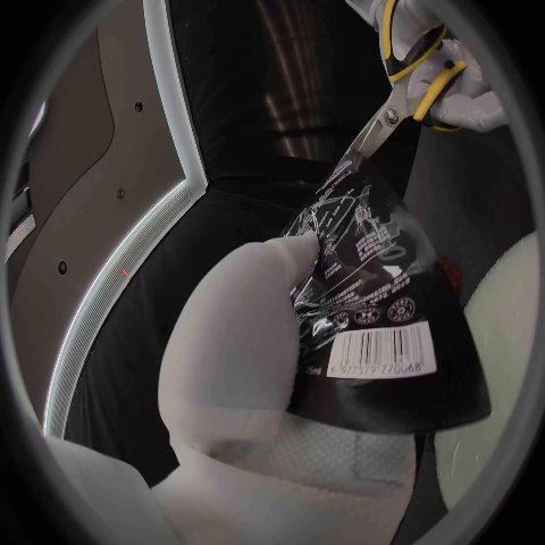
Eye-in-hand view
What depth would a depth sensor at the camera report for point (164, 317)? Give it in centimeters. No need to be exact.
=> 76
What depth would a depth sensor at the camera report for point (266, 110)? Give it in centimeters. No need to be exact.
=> 83
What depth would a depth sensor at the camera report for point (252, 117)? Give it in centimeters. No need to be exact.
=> 88
